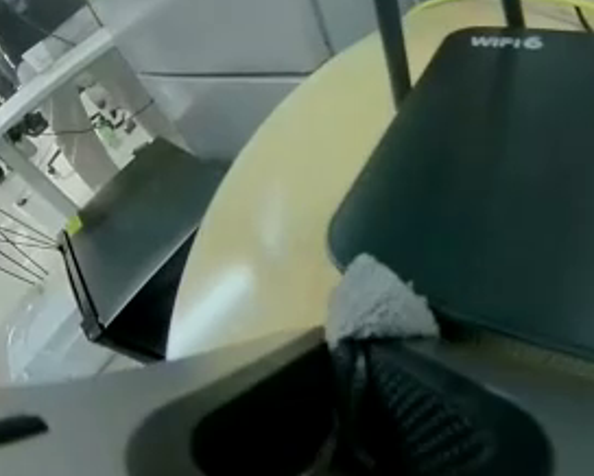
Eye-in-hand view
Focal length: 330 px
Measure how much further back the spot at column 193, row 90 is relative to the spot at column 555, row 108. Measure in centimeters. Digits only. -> 45
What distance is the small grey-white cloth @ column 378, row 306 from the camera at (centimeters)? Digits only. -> 10
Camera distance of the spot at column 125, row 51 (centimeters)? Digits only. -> 60
